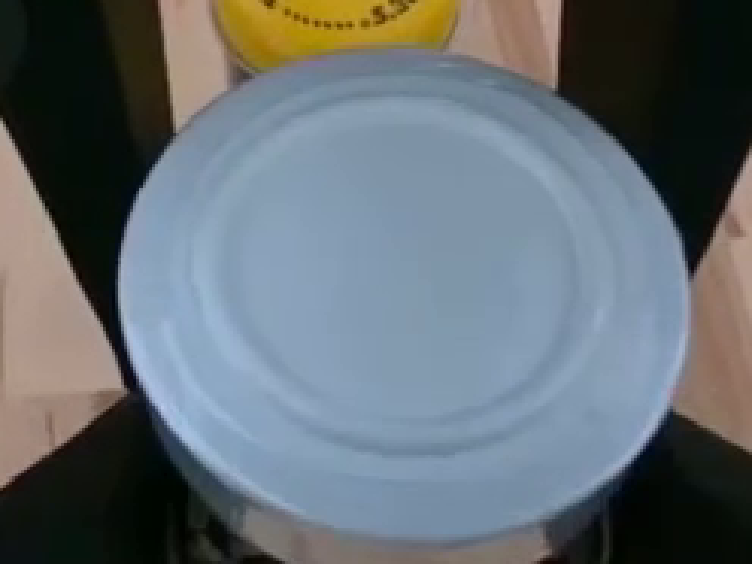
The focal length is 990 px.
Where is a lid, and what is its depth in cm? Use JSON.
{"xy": [410, 274], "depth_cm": 7.7}
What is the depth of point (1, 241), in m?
0.28
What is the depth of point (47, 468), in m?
0.08
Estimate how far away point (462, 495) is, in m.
0.07
